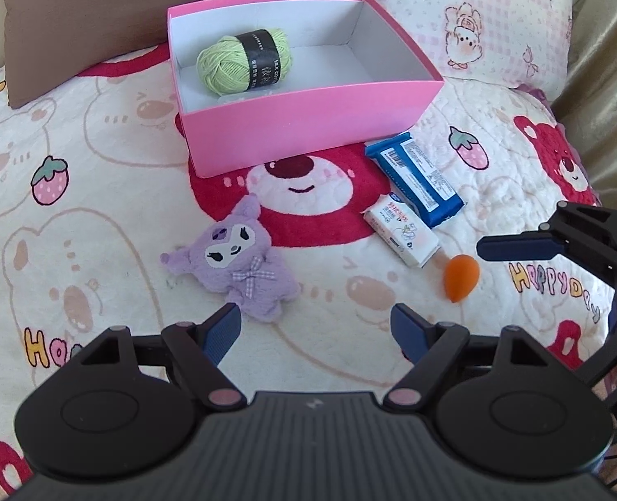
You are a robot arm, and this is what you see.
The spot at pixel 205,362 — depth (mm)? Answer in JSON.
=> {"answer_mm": 75}
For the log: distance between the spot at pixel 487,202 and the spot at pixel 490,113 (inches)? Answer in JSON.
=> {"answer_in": 8.2}
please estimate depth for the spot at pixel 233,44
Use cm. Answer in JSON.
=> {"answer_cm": 28.8}
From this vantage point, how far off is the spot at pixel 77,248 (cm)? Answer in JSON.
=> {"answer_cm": 25.5}
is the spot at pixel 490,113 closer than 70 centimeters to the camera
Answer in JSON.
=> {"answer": true}
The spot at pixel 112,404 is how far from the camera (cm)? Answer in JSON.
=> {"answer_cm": 5.0}
